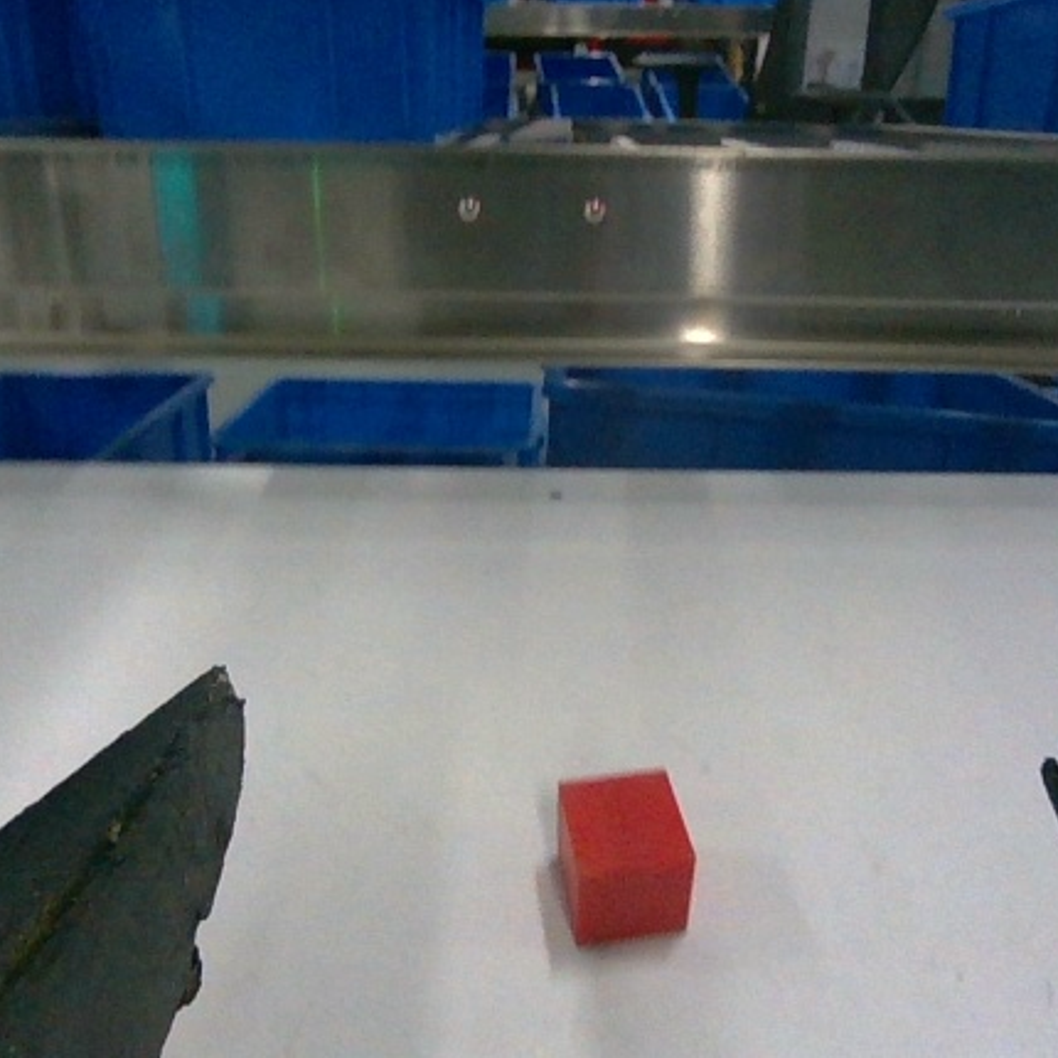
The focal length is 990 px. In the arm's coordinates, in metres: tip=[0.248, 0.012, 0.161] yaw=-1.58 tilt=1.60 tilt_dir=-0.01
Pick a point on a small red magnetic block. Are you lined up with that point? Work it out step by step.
Small red magnetic block: at (628, 855)
Spot straight below the gripper: below the picture
Error right in the picture ≈ 0.011 m
Error up in the picture ≈ 0.122 m
Picture right, in the arm's axes = (cos(yaw), sin(yaw)) = (cos(-1.58), sin(-1.58)) = (-0.009, -1.000)
Picture up, in the arm's axes = (-sin(yaw), cos(yaw)) = (1.000, -0.009)
Move = error right × picture right + error up × picture up = 0.011 × (-0.009, -1.000) + 0.122 × (1.000, -0.009) = (0.122, -0.012) m
New position = tip + move = (0.248, 0.012) + (0.122, -0.012) = (0.370, 0.000) m
Distance to move = √(0.122² + (-0.012)²) = 0.123 m
Lined up (within 0.02 m)? 0.123 ≥ 0.02, so no
